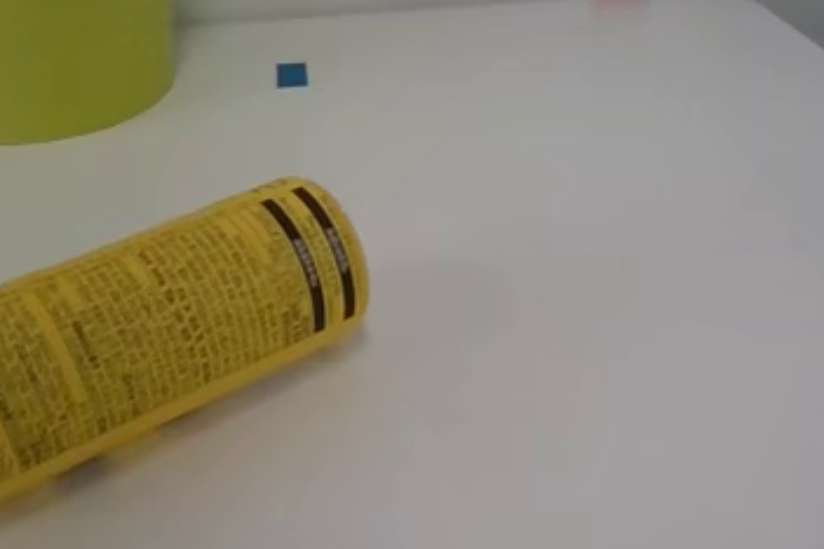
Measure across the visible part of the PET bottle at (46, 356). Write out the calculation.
True size ≈ 6.2 cm
Edges: (14, 279), (90, 461)
Size in the image = √((90 − 14)² + (461 − 279)²) = 197 px
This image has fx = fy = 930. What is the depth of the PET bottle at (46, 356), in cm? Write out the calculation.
Distance from the camera = focal length × true size ÷ size in the image = 930 × 6.2 ÷ 197 = 29.3 cm
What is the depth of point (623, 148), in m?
0.481
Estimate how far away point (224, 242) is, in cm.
30.9
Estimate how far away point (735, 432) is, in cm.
31.5
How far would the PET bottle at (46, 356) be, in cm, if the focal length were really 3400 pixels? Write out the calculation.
Distance from the camera = focal length × true size ÷ size in the image = 3400 × 6.2 ÷ 197 = 107.0 cm
